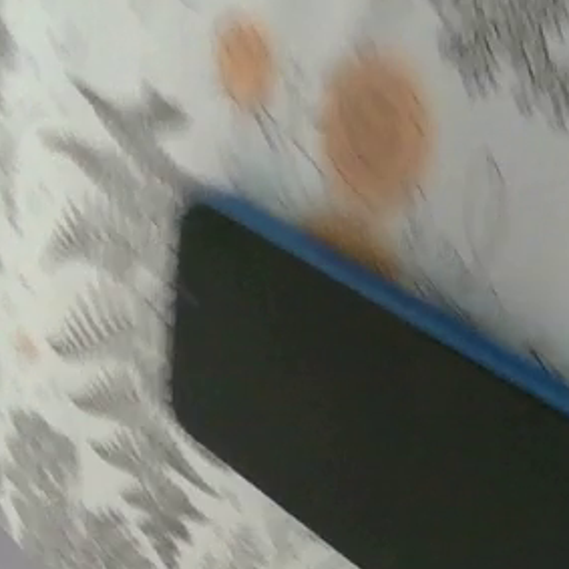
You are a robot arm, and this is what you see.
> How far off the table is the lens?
13.9 cm.
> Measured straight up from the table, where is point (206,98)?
0.0 cm.
